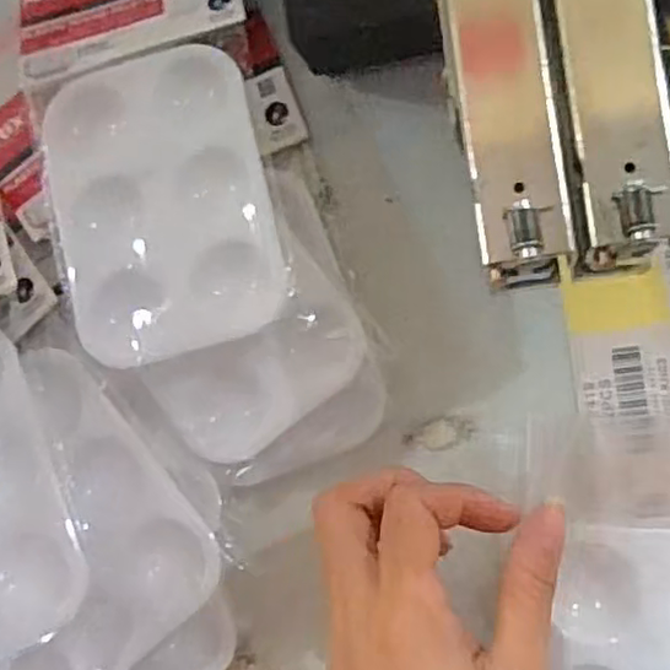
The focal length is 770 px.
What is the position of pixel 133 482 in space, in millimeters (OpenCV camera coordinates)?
(-79, 59, 308)

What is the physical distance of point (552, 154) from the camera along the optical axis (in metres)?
0.209

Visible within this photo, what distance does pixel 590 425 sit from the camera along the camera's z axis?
0.309m

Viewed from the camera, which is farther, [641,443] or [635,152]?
[641,443]

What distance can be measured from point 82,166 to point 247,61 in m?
0.078

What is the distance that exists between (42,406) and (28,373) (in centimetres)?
1.4

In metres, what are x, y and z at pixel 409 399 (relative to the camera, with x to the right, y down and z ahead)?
(0.032, 0.028, 0.328)

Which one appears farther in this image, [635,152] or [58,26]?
[58,26]

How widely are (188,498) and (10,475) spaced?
6.5cm

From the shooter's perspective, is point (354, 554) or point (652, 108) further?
point (354, 554)

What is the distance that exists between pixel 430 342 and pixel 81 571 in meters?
0.162

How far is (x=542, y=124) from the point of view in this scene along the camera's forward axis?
0.692 feet

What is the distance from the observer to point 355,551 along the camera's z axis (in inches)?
10.09

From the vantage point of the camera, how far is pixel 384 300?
12.94 inches

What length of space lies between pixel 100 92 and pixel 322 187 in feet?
0.322

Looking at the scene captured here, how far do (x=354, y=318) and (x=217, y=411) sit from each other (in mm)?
67

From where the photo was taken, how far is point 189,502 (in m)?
0.311

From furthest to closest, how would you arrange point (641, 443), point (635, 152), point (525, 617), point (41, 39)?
point (41, 39)
point (641, 443)
point (525, 617)
point (635, 152)

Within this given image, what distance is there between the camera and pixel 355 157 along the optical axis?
334mm

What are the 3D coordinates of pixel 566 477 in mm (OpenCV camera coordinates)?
(95, 59, 308)

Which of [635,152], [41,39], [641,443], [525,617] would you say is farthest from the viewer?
[41,39]

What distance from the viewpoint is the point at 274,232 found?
0.300 metres

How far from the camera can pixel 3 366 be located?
0.992ft
